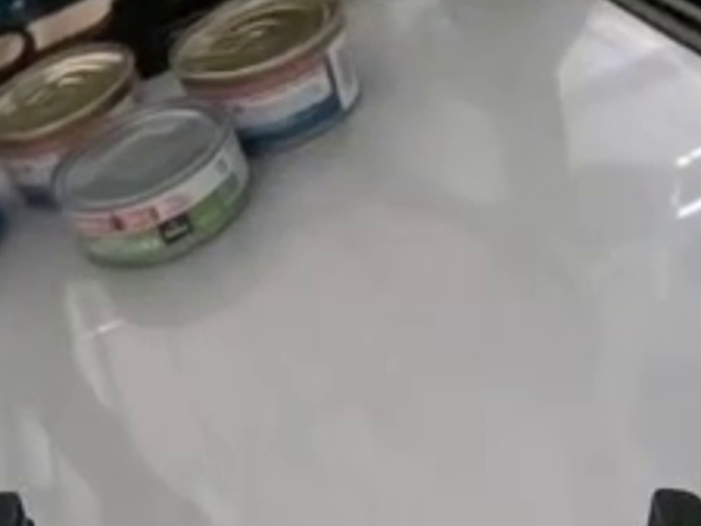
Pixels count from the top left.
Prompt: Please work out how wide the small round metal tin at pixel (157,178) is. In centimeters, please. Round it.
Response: 8 centimeters.

